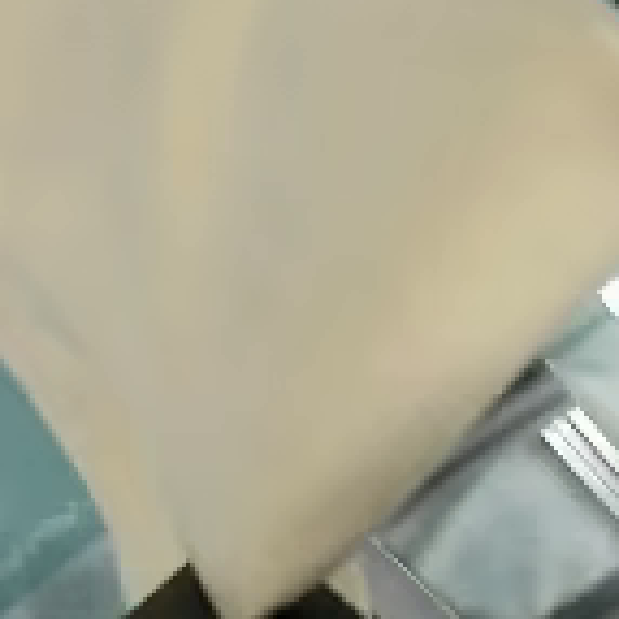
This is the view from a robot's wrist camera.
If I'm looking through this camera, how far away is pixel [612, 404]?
47.1 cm
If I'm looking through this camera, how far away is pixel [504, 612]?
50.8 cm
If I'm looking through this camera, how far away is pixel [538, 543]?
49.4 cm
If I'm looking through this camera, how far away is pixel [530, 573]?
50.0 cm
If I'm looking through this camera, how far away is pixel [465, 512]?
48.5 cm
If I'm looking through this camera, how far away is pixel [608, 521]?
49.3 cm
